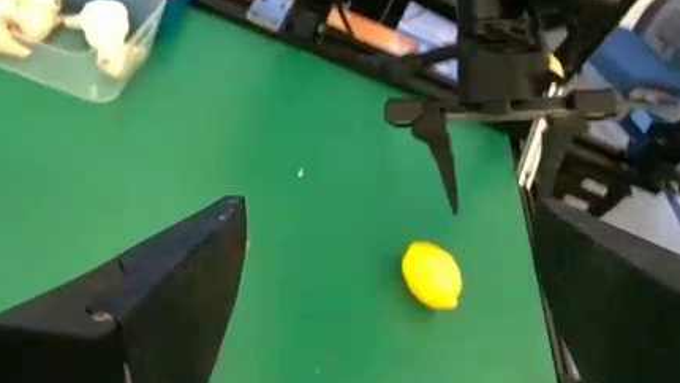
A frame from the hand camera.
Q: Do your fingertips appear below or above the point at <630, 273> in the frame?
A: above
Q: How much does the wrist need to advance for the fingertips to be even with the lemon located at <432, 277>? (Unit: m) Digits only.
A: 0.327
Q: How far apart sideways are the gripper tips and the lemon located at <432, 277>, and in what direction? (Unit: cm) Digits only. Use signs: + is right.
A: 8.9
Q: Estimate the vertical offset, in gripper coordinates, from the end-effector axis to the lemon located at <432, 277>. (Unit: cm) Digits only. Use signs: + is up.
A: -24.9
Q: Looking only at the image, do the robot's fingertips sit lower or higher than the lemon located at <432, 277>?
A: higher
